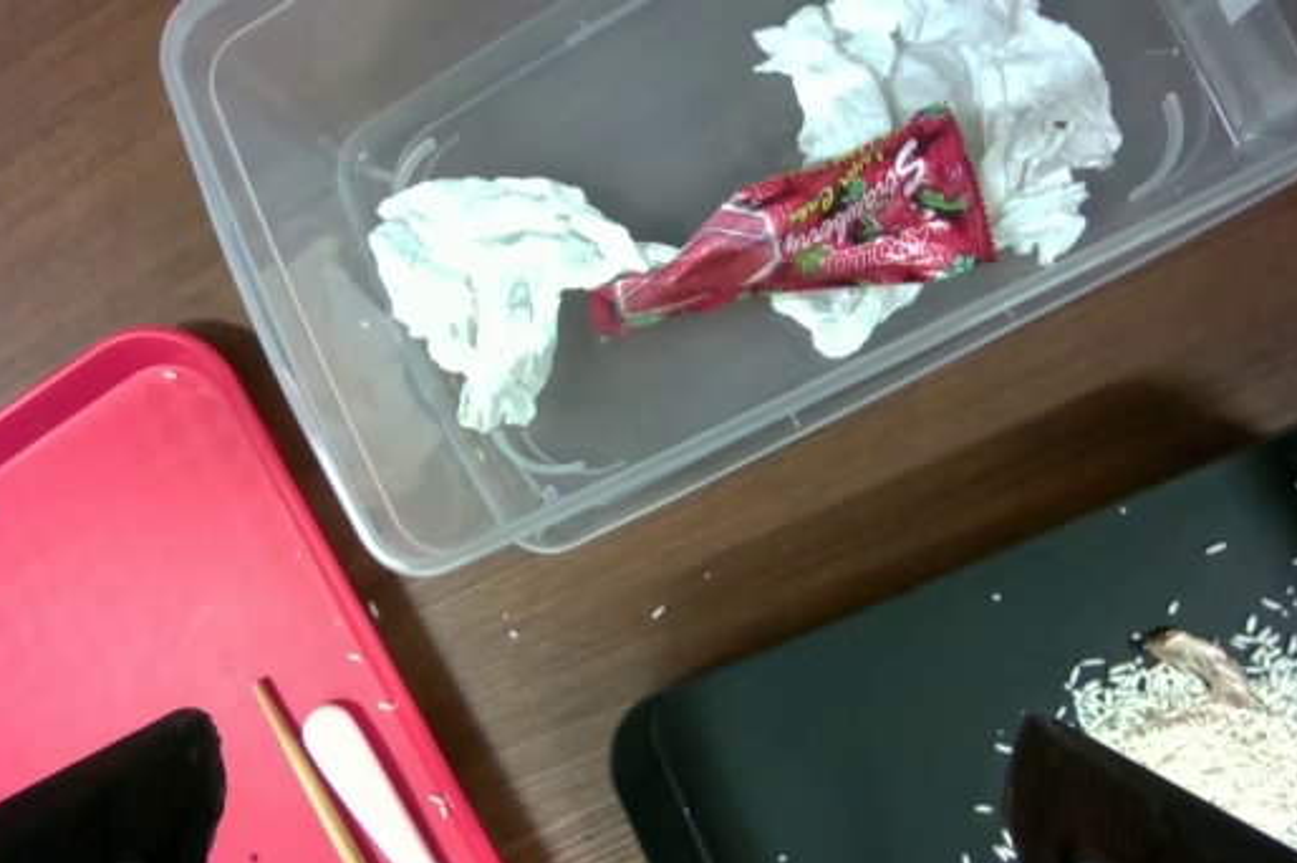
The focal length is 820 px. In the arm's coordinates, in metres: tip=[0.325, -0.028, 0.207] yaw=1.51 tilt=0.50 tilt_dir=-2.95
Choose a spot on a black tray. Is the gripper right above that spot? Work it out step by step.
Black tray: pixel (808, 765)
Spot straight below the gripper: (693, 575)
Error right in the picture ≈ 0.043 m
Error up in the picture ≈ -0.068 m
Picture right, in the arm's axes = (cos(yaw), sin(yaw)) = (cos(1.51), sin(1.51)) = (0.061, 0.998)
Picture up, in the arm's axes = (-sin(yaw), cos(yaw)) = (-0.998, 0.061)
Move = error right × picture right + error up × picture up = 0.043 × (0.061, 0.998) + (-0.068) × (-0.998, 0.061) = (0.070, 0.039) m
Goal = tip + move = (0.325, -0.028) + (0.070, 0.039) = (0.395, 0.011) m
Distance to move = √(0.070² + 0.039²) = 0.080 m
Lined up (within 0.02 m)? 0.080 ≥ 0.02, so no
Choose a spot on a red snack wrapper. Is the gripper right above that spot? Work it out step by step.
Red snack wrapper: pixel (869, 218)
Spot straight below the gripper: (693, 575)
Error right in the picture ≈ 0.060 m
Error up in the picture ≈ 0.123 m
Picture right, in the arm's axes = (cos(yaw), sin(yaw)) = (cos(1.51), sin(1.51)) = (0.061, 0.998)
Picture up, in the arm's axes = (-sin(yaw), cos(yaw)) = (-0.998, 0.061)
Move = error right × picture right + error up × picture up = 0.060 × (0.061, 0.998) + 0.123 × (-0.998, 0.061) = (-0.119, 0.067) m
Goal = tip + move = (0.325, -0.028) + (-0.119, 0.067) = (0.206, 0.039) m
Distance to move = √((-0.119)² + 0.067²) = 0.137 m
Lined up (within 0.02 m)? 0.137 ≥ 0.02, so no
